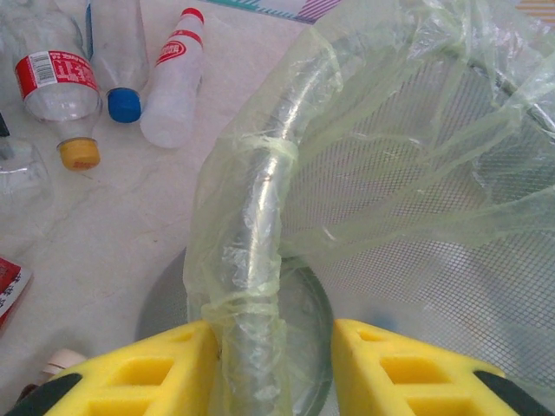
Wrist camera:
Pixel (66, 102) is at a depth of 0.29 m.
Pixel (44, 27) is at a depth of 0.31 m.
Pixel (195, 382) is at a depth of 0.07 m.
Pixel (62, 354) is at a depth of 0.26 m.
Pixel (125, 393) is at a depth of 0.06 m.
